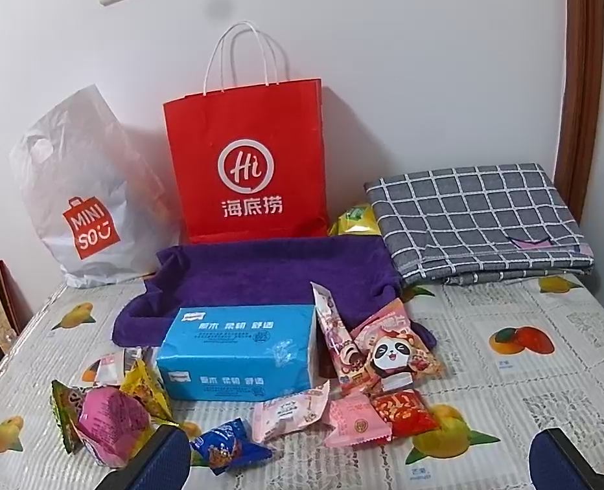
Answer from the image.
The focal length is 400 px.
Depth of the red paper bag located at (248, 166) from the viewer in millimeters? -> ~582 millimeters.
The surface at (411, 416) is how far from the camera in millimeters? -> ~304 millimeters.
closer to camera: the surface at (601, 63) or the red packet located at (404, 415)? -> The red packet located at (404, 415).
